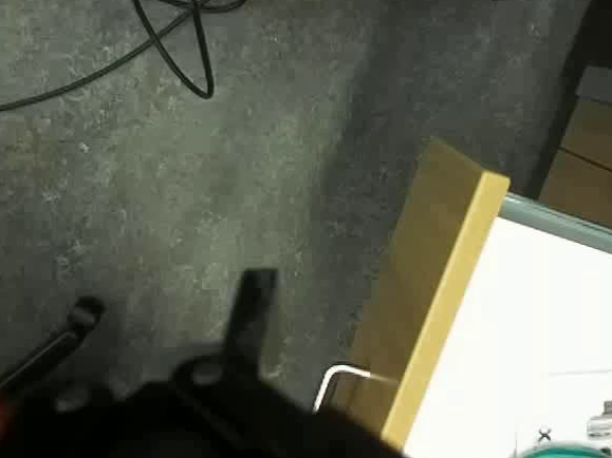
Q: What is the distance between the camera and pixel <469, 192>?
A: ~46.6 cm
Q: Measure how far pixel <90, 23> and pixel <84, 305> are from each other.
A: ~47.0 cm
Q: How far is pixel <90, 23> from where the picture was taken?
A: ~125.2 cm
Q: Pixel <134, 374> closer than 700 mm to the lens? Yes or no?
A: no
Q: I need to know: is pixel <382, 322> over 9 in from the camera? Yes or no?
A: yes
